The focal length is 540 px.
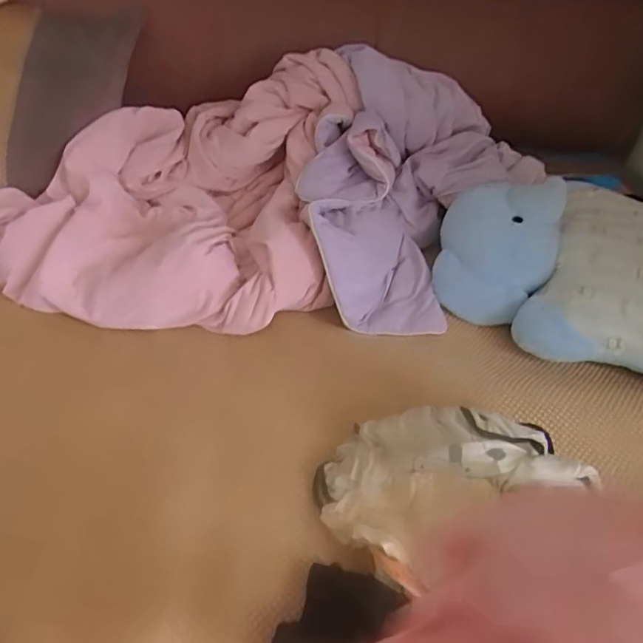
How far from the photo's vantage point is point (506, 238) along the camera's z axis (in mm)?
776

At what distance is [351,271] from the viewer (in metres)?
0.755

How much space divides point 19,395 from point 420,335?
60.8 cm

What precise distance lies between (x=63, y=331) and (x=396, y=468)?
542mm

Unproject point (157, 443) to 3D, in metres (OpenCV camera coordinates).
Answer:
(-0.254, 0.190, 0.837)

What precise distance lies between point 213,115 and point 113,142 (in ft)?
0.598

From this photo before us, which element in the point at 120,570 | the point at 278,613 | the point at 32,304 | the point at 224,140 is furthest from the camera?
the point at 224,140

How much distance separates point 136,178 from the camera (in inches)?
34.74

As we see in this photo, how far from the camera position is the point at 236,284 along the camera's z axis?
29.34 inches

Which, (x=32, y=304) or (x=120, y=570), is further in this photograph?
(x=120, y=570)

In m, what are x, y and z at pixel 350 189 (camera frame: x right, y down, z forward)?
(0.046, -0.210, 0.857)

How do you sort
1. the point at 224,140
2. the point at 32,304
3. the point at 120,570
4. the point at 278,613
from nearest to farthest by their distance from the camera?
the point at 278,613 → the point at 32,304 → the point at 120,570 → the point at 224,140

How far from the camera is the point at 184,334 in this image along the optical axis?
31.13 inches

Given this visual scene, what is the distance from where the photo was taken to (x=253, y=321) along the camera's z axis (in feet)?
2.373

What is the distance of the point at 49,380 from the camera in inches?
32.23

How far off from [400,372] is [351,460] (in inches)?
7.21

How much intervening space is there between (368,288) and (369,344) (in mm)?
81

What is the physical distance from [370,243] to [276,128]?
27.5 centimetres

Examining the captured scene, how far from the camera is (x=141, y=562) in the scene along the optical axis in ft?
2.706

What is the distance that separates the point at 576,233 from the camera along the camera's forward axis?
0.794 m

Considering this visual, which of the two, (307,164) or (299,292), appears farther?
(307,164)

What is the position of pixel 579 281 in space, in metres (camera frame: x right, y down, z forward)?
(0.357, -0.055, 0.746)
